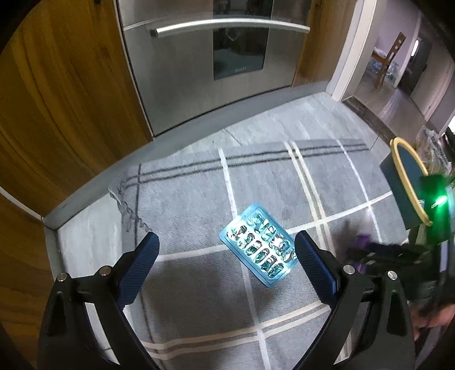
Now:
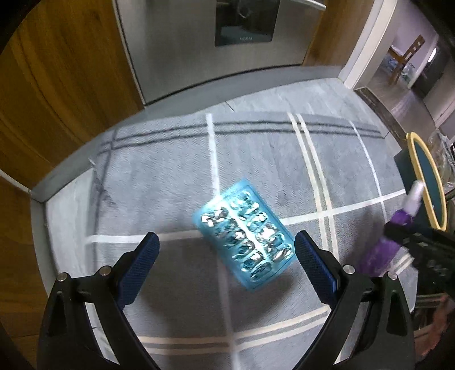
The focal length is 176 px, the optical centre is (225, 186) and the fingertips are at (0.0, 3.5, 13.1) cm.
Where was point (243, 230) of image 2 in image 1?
[259, 241]
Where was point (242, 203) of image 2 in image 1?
[256, 220]
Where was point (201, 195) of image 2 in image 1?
[223, 217]
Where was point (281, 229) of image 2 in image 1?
[287, 237]
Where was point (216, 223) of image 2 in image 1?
[238, 238]
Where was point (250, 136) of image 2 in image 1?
[256, 166]
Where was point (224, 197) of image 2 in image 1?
[242, 217]
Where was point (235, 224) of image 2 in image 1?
[252, 237]
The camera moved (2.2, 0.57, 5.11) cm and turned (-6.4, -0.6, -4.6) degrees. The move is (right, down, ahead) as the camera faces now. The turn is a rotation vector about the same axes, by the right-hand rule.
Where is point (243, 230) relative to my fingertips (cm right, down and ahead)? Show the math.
Same point in image 1: (259, 241)
Lens distortion: too large to triangulate
Depth ≈ 15.9 cm
Right of the camera = (x - centre x) * depth / focal length = (243 - 225) * 15.9 / 176 = 1.6 cm
Down from the camera = (y - centre y) * depth / focal length = (230 - 186) * 15.9 / 176 = 4.0 cm
From the fingertips = (right, down, depth) - fingertips = (1.6, 4.0, 15.9) - (0.0, 3.5, 13.1) = (1.6, 0.5, 2.8) cm
If I closed now, would that point be between the fingertips? no
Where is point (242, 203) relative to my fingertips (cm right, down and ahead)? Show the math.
Same point in image 1: (256, 220)
Lens distortion: too large to triangulate
Depth ≈ 16.9 cm
Right of the camera = (x - centre x) * depth / focal length = (242 - 225) * 16.9 / 176 = 1.6 cm
Down from the camera = (y - centre y) * depth / focal length = (203 - 186) * 16.9 / 176 = 1.6 cm
From the fingertips = (right, down, depth) - fingertips = (1.6, 1.6, 16.9) - (0.0, 3.5, 13.1) = (1.6, -1.9, 3.8) cm
If I closed now, would that point be between the fingertips? no
